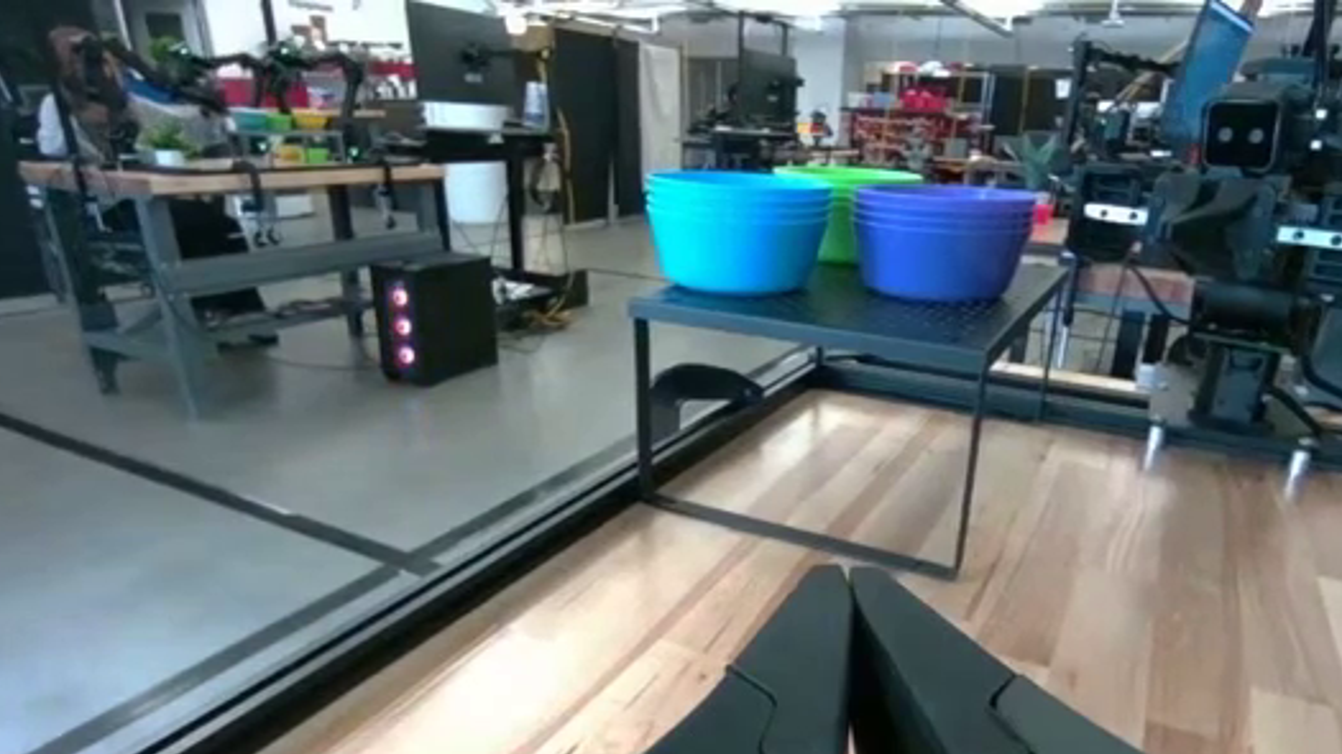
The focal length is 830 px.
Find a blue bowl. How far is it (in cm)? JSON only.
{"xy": [740, 256], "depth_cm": 50.9}
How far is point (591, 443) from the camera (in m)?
2.917
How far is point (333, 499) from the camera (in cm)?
242.7
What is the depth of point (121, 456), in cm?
262.8
